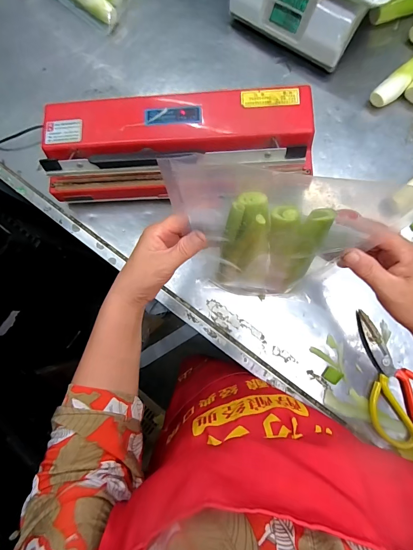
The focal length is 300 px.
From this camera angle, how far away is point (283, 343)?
0.484m

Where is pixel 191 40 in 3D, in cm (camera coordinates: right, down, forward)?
(-3.0, -46.2, 58.8)

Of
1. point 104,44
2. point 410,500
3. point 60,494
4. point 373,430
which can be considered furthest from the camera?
point 104,44

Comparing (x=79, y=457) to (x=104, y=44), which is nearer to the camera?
(x=79, y=457)

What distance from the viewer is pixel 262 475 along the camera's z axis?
229mm

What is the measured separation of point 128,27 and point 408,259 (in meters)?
0.683

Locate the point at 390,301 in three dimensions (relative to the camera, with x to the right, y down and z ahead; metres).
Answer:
(0.178, 0.026, 0.288)

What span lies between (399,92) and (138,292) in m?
0.554

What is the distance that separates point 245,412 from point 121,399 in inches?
5.78

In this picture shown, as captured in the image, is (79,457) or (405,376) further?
(405,376)

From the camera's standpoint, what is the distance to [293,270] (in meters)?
0.363

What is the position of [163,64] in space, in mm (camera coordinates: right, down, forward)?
(-85, -415, 588)

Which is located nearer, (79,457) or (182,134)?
(79,457)

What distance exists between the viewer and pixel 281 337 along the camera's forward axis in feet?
1.592

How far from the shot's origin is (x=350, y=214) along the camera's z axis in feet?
0.830

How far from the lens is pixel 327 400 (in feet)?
1.511

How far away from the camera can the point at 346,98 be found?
544 millimetres

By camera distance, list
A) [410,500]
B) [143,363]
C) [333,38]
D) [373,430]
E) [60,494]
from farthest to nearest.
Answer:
[143,363]
[333,38]
[373,430]
[60,494]
[410,500]

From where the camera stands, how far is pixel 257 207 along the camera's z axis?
0.866 ft

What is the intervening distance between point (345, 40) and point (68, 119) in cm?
47.9

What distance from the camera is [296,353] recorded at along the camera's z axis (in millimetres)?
479

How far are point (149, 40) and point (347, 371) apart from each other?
0.722m

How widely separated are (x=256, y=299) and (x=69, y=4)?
701mm
